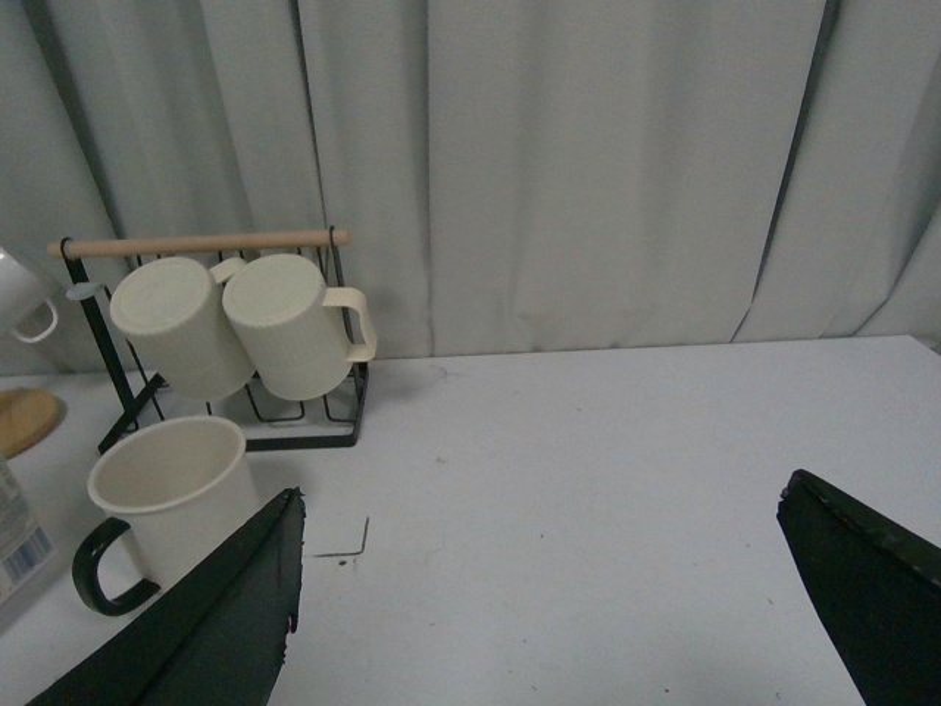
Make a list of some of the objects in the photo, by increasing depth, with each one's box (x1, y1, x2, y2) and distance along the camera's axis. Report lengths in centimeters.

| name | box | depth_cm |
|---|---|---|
| clear plastic bottle | [0, 456, 51, 603] | 35.4 |
| white mug | [110, 257, 254, 402] | 42.1 |
| white mug | [222, 254, 376, 400] | 42.3 |
| white mug | [72, 416, 262, 615] | 42.5 |
| white mug | [0, 249, 59, 344] | 49.2 |
| gray curtain | [0, 0, 941, 357] | 52.2 |
| black dish rack | [49, 227, 369, 453] | 54.6 |
| round wooden coaster | [0, 388, 60, 459] | 56.1 |

